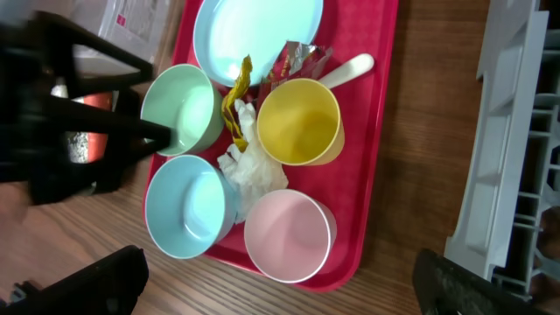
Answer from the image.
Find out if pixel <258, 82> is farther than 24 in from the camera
no
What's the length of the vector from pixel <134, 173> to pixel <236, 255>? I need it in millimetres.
217
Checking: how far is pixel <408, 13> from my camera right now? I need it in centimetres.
30.7
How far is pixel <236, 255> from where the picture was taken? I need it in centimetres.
33.9
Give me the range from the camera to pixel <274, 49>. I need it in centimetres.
36.1
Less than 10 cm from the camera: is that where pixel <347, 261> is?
no
